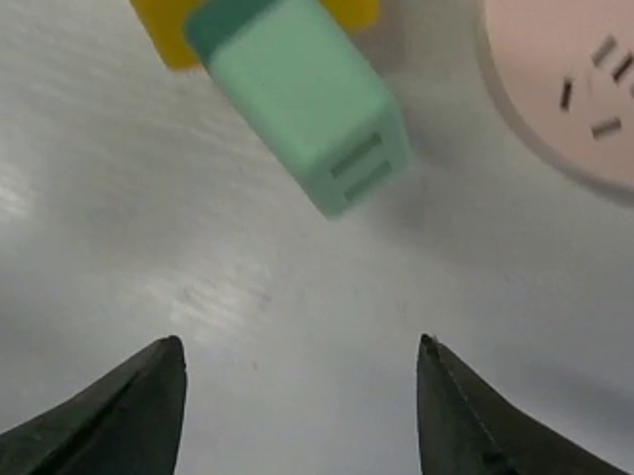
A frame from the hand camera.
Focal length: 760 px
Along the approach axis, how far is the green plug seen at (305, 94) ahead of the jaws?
3.9 centimetres
